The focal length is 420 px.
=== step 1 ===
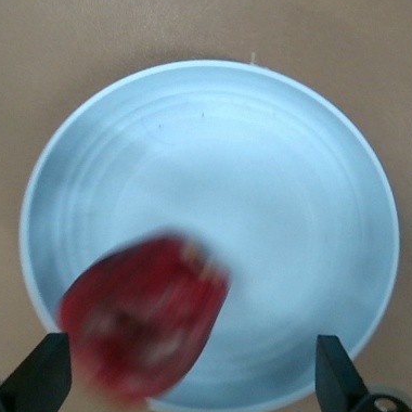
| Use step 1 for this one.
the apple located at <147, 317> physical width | 3.0 inches |
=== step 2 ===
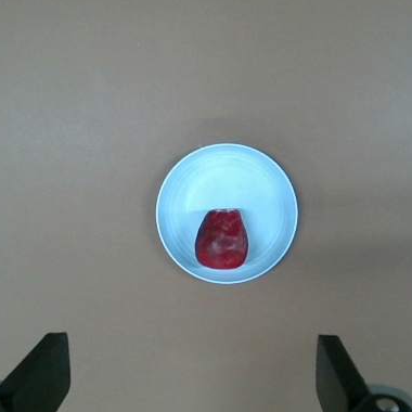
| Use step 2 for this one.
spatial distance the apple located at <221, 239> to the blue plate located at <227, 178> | 4.0 inches |
